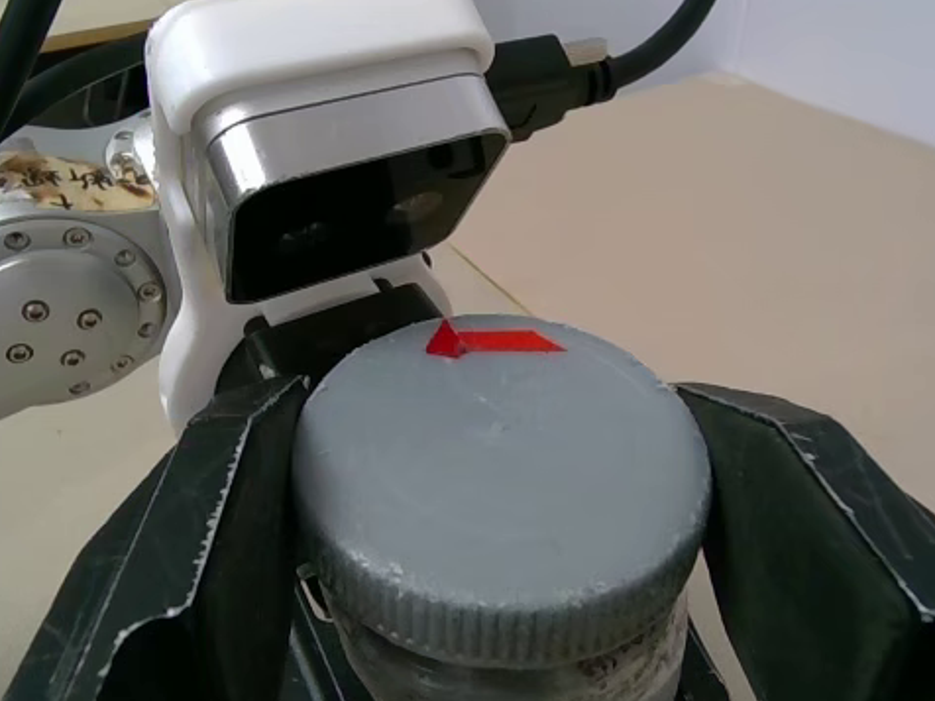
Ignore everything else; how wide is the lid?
4.5 cm
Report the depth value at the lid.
8.5 cm
